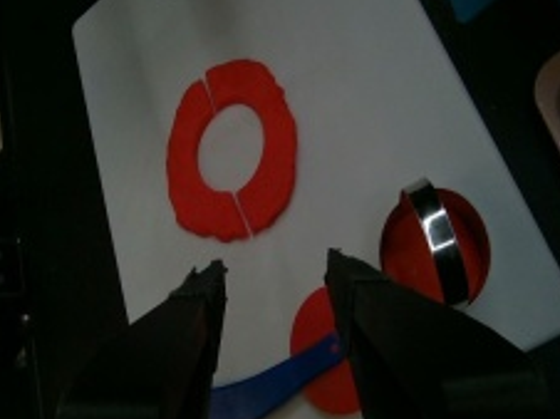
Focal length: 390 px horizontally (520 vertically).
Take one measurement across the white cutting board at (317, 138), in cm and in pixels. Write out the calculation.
True size ~ 30.4 cm
Edge pixels: (101, 181), (471, 109)
Size in the image = sqrt((471 - 101)**2 + (181 - 109)**2) = 377 px
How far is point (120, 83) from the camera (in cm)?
37.8
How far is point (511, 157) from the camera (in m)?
0.235
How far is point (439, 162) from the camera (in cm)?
25.1
